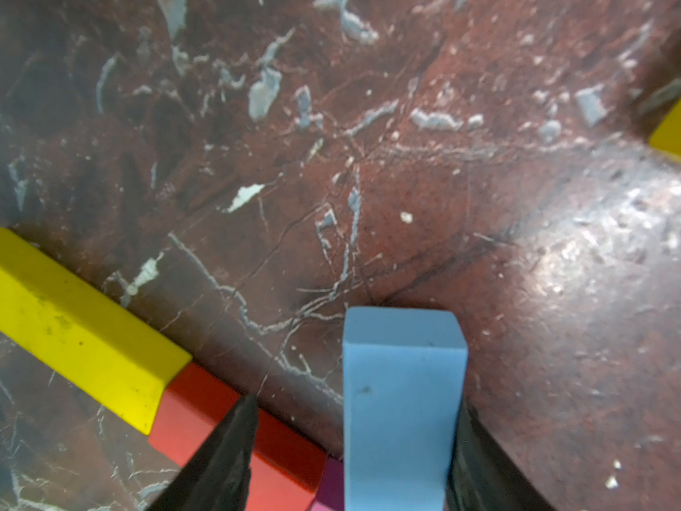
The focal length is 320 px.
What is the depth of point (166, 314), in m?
0.12
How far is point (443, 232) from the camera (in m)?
0.08
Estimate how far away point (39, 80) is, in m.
0.10
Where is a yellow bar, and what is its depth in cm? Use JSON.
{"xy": [65, 323], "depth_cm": 10.8}
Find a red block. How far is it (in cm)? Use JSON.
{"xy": [196, 399], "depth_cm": 10.8}
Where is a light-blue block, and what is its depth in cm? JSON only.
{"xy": [405, 346], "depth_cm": 7.3}
